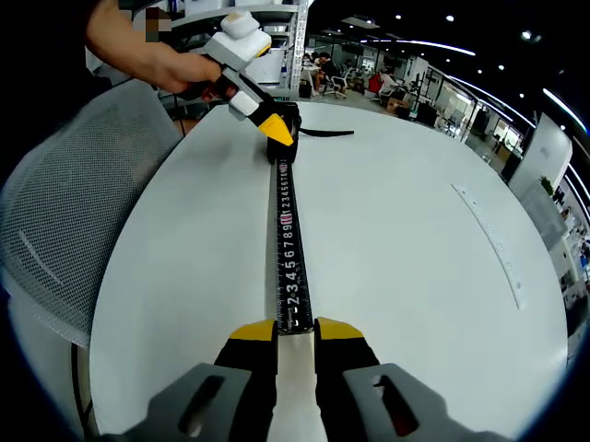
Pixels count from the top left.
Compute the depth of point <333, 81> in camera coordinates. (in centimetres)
344.7
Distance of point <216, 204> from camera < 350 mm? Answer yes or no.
yes
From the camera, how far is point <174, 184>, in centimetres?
23.9
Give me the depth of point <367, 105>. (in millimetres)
3580
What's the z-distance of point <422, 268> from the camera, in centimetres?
18.4
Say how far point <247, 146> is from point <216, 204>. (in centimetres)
15.3
